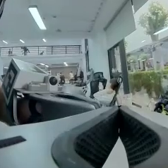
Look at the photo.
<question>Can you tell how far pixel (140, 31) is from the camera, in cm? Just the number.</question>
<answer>147.8</answer>
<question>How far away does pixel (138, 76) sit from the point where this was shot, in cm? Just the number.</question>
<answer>186.0</answer>
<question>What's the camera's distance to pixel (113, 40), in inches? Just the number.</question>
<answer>96.1</answer>
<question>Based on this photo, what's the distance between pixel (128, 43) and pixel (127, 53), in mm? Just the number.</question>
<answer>223</answer>
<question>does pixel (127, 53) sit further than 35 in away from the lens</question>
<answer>yep</answer>
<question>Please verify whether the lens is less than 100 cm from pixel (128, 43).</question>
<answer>nope</answer>
